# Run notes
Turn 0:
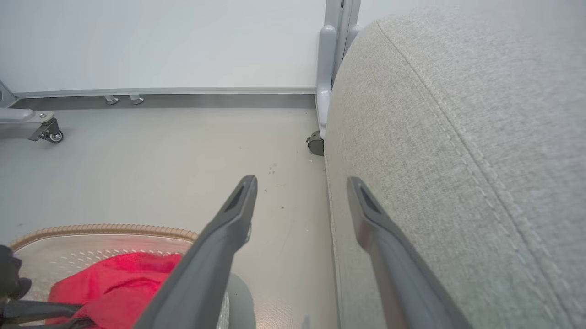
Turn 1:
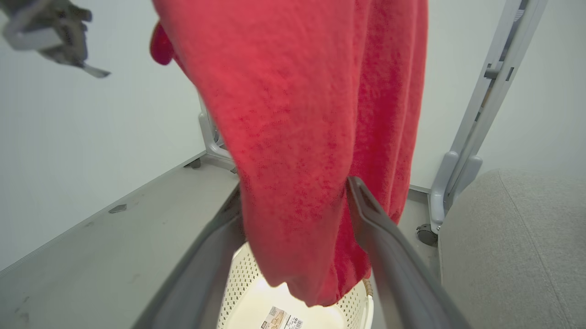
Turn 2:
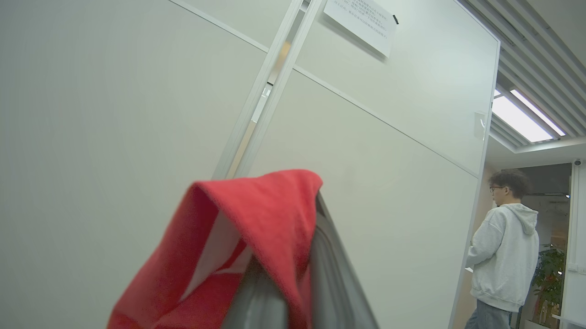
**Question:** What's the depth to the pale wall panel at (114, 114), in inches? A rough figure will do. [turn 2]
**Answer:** I'd estimate 22 in.

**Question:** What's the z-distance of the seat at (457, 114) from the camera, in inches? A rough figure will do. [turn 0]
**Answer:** Around 5 in.

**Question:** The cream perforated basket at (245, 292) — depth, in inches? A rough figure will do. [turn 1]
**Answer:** The cream perforated basket at (245, 292) sits about 21 in away.

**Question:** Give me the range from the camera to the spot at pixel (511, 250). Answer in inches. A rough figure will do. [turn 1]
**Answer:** Looks like 12 in.

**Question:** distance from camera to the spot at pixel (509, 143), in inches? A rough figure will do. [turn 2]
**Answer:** Estimated at 111 in.

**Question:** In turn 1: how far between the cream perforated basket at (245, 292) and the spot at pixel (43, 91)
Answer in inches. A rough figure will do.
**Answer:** Estimated: 27 in.

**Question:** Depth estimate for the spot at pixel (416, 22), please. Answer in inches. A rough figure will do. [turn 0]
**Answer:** Its depth is about 9 in.

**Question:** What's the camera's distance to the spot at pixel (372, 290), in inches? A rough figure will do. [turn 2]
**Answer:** Close to 29 in.

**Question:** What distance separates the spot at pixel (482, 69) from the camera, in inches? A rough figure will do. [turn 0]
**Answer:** It's roughly 6 in from the lens.

